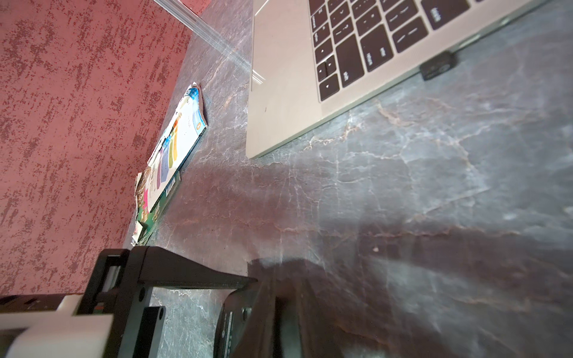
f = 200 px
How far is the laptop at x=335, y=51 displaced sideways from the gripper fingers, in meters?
Just about 0.04 meters to the right.
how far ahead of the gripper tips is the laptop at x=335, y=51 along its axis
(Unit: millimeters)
Close to 122 millimeters.
